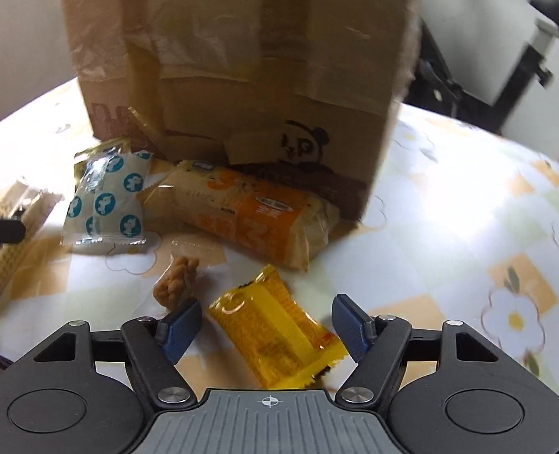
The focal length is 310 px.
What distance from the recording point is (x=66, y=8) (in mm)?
166

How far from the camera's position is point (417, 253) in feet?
0.644

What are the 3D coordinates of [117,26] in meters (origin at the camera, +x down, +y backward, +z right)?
(-0.143, -0.166, -0.113)

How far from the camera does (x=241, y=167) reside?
212 mm

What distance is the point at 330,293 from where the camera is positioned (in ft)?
0.572

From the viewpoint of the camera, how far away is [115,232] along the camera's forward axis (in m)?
0.188

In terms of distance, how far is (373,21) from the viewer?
0.122 m

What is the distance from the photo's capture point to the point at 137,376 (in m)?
0.063

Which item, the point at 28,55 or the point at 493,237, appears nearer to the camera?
the point at 493,237

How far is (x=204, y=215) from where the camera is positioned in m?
0.185

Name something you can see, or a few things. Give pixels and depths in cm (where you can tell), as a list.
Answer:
- yellow packet (277,336): 13.8 cm
- table (469,211): 22.9 cm
- cracker pack (6,248)
- cardboard box (239,44): 15.2 cm

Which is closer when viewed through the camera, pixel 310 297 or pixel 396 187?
pixel 310 297

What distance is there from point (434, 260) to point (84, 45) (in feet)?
1.039

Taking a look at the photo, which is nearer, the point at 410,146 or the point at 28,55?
the point at 410,146

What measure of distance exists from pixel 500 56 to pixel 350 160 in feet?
3.667

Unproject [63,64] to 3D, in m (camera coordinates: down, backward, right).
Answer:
(-0.616, -0.844, -0.802)

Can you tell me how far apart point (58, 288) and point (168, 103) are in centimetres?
14.9

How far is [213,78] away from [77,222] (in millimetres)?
135
